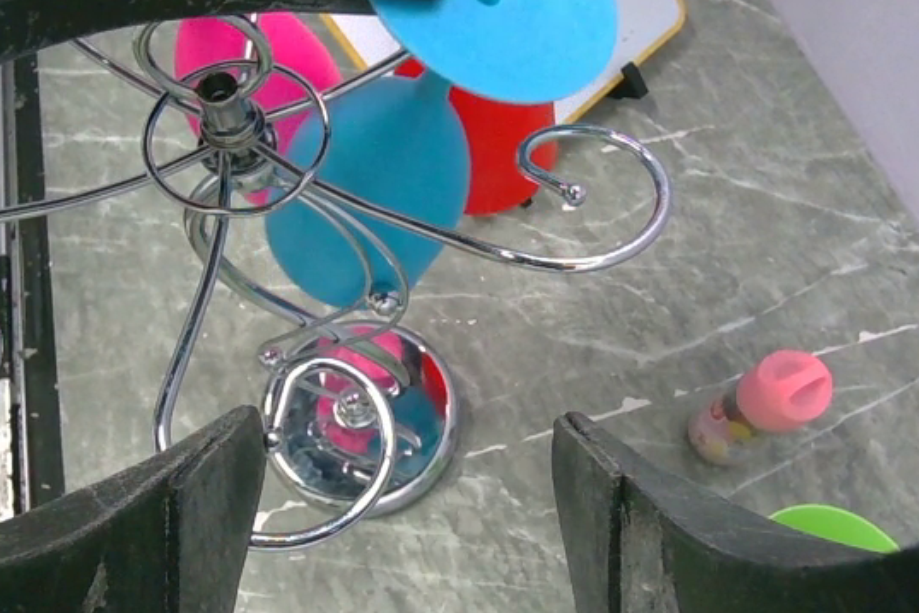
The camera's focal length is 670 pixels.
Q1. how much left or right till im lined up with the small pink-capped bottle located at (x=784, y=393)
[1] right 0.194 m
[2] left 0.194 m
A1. 1

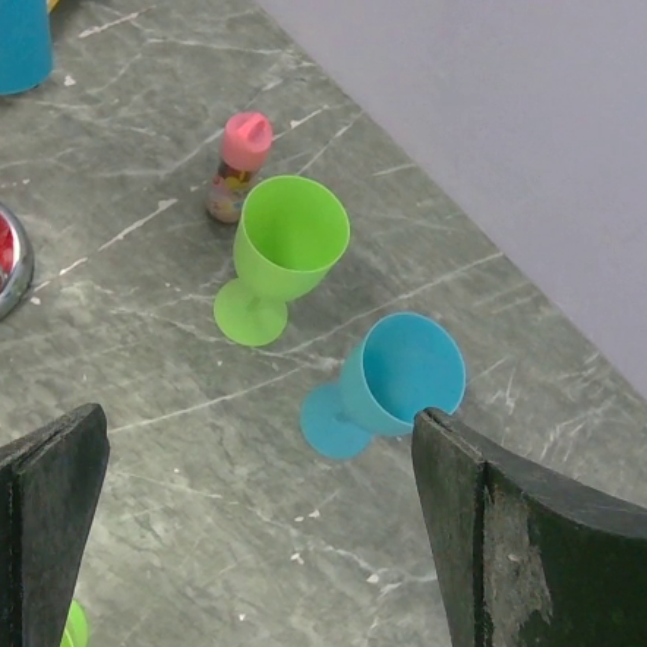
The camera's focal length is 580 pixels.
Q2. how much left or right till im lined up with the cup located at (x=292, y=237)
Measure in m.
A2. Right 0.011 m

